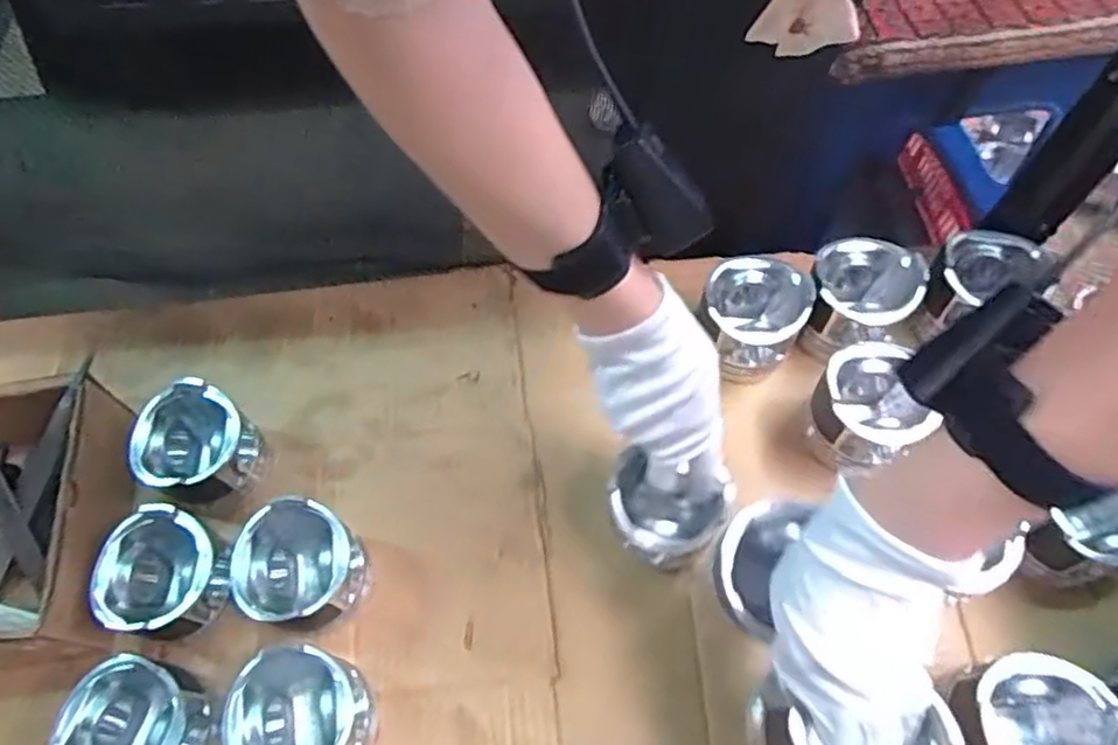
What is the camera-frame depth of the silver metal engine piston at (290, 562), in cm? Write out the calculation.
Edge pixels: (228, 565), (369, 565)
Real span across the line of sight ≈ 10.4 cm
Span in pixels = 369 - 228 = 141 px
Focal length ≈ 740 px
Distance from the camera = focal length · real span / span in pixels = 740 · 10.4 / 141 = 54.6 cm
